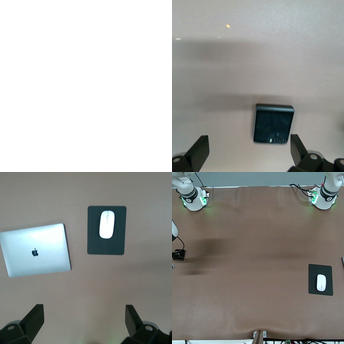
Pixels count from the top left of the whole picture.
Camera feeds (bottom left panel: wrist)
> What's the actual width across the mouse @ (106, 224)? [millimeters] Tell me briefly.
About 62 millimetres.
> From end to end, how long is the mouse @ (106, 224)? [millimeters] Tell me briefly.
close to 118 millimetres
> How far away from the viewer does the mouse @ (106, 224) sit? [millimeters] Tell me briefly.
Maybe 580 millimetres.
